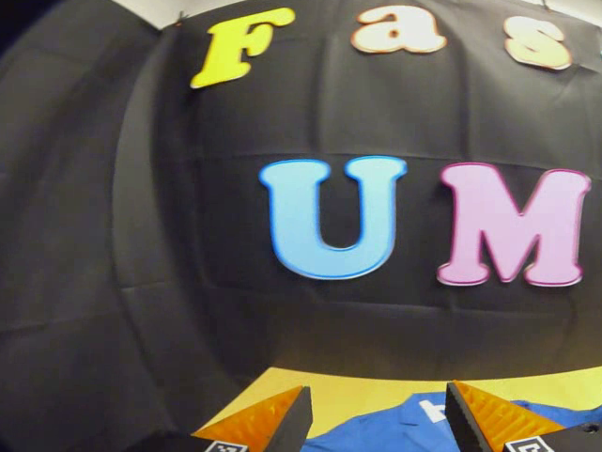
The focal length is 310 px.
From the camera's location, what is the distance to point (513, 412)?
0.075 m

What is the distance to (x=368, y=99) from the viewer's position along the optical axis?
66.9cm

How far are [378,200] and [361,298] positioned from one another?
0.269 metres

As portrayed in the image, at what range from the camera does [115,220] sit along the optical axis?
29.87 inches

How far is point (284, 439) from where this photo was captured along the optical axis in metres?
0.091

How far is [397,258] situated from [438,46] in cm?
65.4

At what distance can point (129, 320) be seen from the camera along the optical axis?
2.452 feet

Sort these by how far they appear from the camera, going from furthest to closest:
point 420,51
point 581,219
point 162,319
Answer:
point 162,319
point 420,51
point 581,219

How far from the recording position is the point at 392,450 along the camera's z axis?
15.76 inches

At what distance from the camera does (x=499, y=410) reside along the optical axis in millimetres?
80

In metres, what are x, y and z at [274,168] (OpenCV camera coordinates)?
(-0.070, -0.162, 0.740)

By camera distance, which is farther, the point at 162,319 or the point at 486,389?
the point at 162,319

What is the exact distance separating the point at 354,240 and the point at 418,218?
0.158 m

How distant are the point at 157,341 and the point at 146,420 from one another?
1.008 feet

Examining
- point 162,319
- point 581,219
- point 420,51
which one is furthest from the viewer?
point 162,319

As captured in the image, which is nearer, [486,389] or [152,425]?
[486,389]

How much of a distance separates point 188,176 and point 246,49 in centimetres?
47.0

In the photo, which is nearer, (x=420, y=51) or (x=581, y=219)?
(x=581, y=219)

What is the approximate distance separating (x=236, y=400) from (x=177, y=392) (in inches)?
11.61

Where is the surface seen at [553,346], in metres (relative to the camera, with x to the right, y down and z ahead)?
(0.626, 0.341, 0.501)

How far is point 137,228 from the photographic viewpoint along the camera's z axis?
2.631 ft

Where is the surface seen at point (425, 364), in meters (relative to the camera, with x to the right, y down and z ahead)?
(0.308, 0.405, 0.648)

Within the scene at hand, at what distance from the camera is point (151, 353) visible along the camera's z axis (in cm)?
76.2
